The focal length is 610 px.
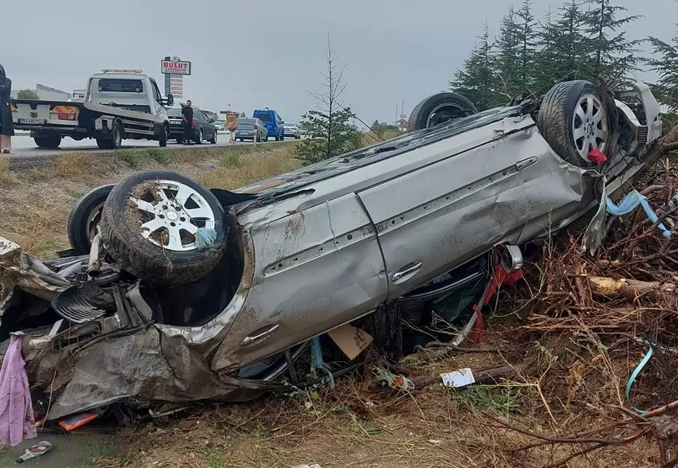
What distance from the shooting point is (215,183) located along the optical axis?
40.9 feet

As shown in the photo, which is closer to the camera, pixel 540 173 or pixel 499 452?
pixel 499 452

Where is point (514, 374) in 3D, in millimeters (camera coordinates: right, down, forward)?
(1121, 893, 3849)

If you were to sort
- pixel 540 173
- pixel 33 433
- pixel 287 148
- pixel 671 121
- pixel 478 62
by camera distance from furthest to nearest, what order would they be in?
pixel 287 148 > pixel 478 62 > pixel 671 121 > pixel 540 173 > pixel 33 433

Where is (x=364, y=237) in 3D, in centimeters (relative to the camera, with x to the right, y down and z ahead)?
(15, 2, 353)

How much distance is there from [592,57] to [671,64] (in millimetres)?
2164

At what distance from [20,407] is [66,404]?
213mm

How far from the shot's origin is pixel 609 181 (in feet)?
15.6

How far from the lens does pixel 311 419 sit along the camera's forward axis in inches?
141

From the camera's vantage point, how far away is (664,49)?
1205cm

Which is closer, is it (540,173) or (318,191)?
(318,191)

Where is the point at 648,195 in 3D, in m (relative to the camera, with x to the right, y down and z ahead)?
(2.69, -0.34, 5.20)

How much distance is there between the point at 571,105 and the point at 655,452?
8.06 ft

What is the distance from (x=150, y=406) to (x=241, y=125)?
83.3ft

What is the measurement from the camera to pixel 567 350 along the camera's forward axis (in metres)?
3.77

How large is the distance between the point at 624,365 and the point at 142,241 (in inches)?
111

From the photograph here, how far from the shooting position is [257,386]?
3549mm

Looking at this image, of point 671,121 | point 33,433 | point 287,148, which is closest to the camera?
point 33,433

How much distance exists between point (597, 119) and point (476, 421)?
2.59 m

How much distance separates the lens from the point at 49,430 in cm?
346

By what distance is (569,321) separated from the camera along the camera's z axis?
153 inches

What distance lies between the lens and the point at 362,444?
11.1ft

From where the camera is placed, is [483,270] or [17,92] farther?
[17,92]
